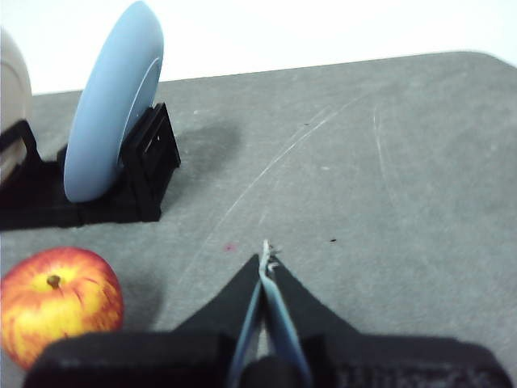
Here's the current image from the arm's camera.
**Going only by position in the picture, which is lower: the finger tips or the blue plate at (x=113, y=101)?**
the finger tips

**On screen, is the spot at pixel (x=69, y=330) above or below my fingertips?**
below

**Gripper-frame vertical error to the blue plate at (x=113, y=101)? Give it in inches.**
up 1.5 inches

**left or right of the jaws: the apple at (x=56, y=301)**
left

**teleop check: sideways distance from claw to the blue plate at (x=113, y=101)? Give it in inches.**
left 4.5 inches

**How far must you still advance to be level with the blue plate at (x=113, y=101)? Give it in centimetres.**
16.6 centimetres

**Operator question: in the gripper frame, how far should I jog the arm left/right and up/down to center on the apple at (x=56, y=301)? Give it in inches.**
left 4.5 inches, down 2.2 inches

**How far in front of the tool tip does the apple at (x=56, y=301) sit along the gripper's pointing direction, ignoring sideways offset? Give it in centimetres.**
5.1 centimetres

